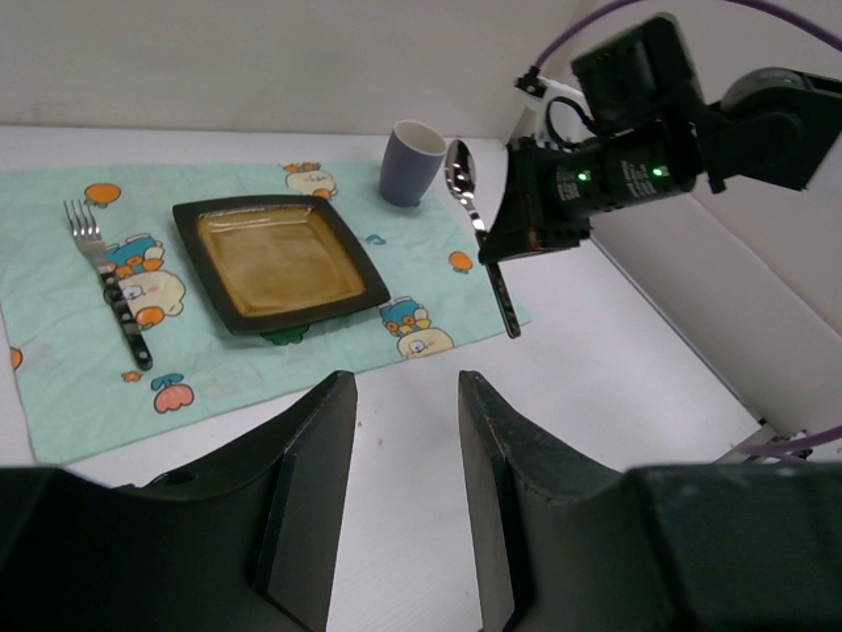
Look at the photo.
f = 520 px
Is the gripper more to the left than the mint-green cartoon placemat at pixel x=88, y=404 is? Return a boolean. False
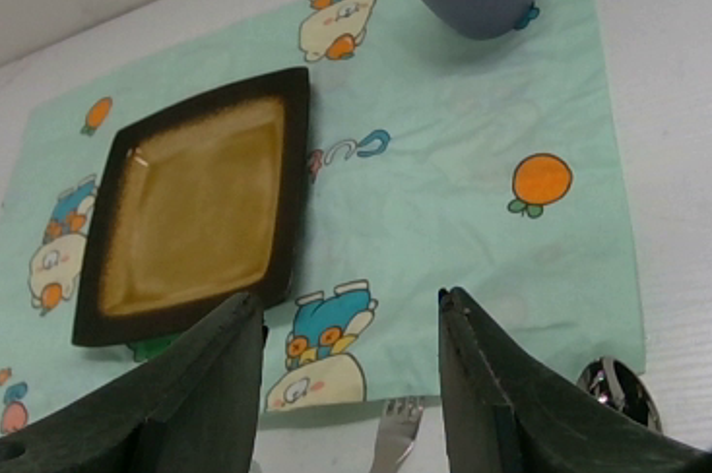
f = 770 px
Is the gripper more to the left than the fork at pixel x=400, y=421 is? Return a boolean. True
